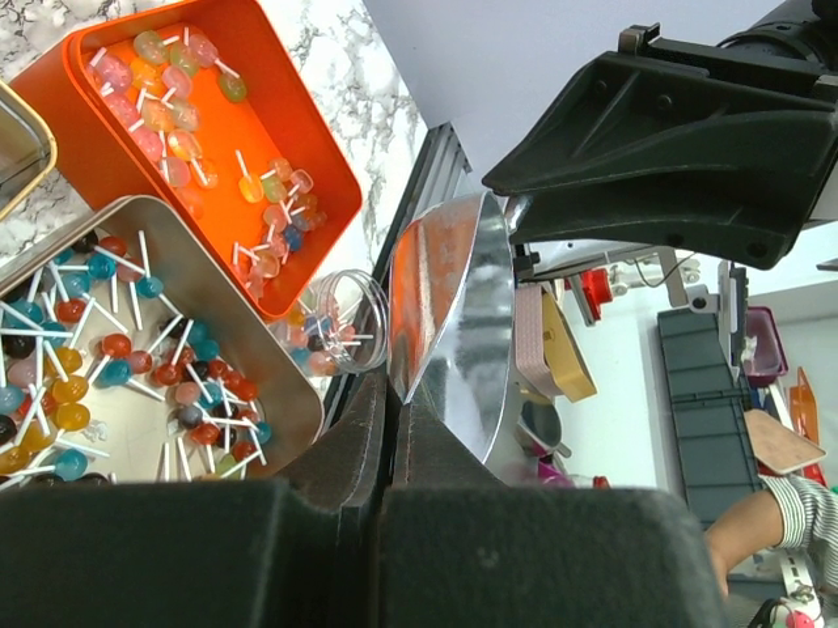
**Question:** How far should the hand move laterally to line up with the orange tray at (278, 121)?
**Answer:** left: 4.5 in

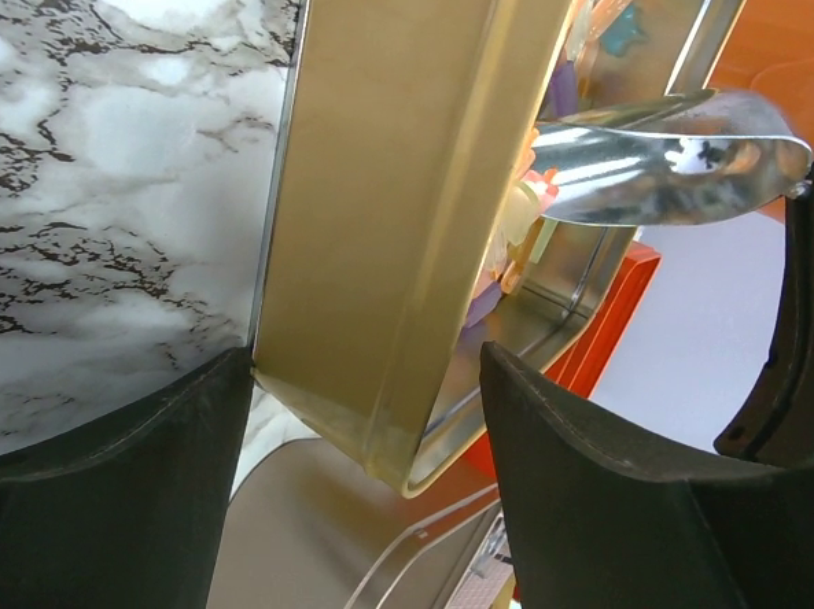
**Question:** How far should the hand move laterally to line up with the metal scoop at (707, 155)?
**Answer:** right: 4.3 in

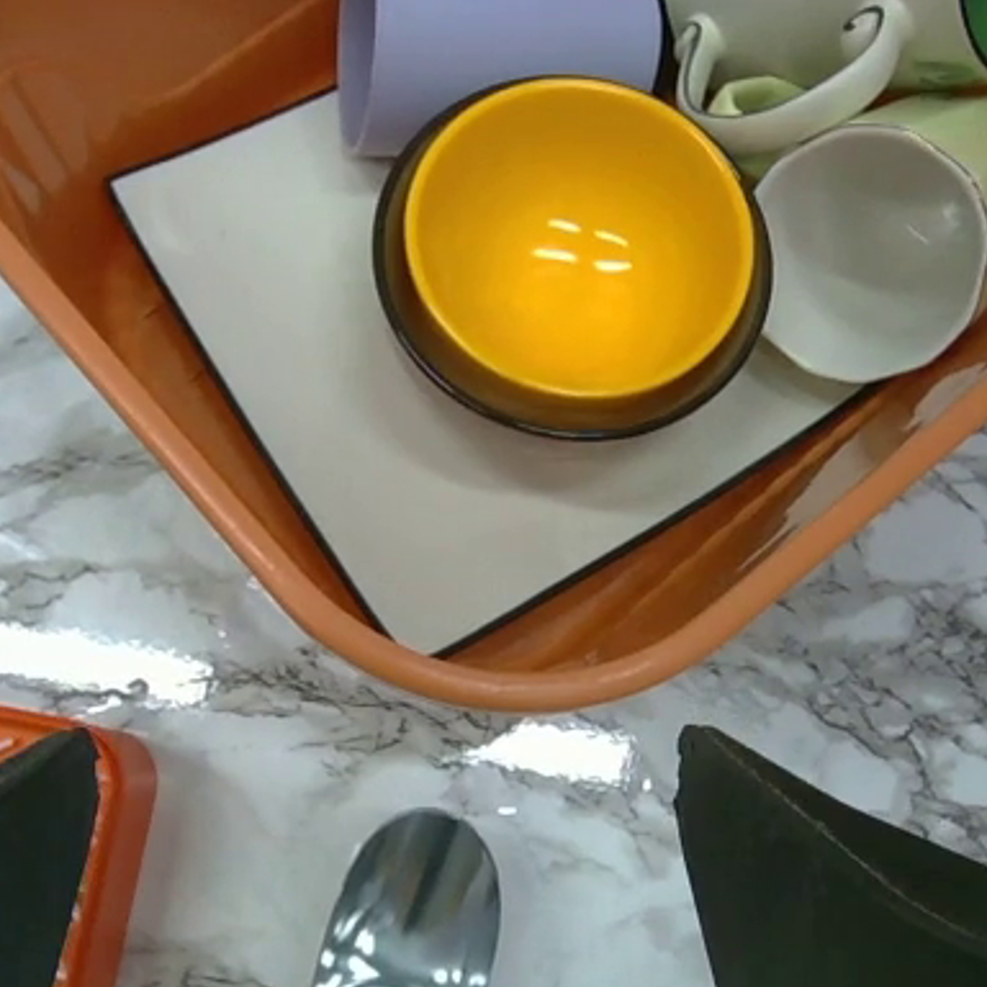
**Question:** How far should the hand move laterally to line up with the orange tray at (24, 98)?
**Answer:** left: 4.4 in

